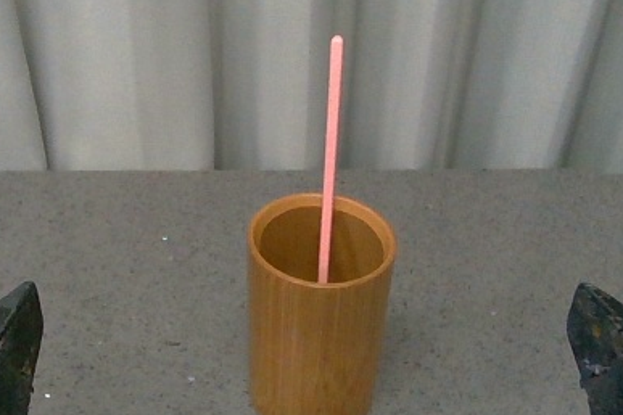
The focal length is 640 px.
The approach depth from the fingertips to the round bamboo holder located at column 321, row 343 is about 16.9cm.
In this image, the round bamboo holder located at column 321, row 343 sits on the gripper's right.
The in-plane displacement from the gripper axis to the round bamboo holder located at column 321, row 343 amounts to 3.4cm to the right and 18.7cm down.
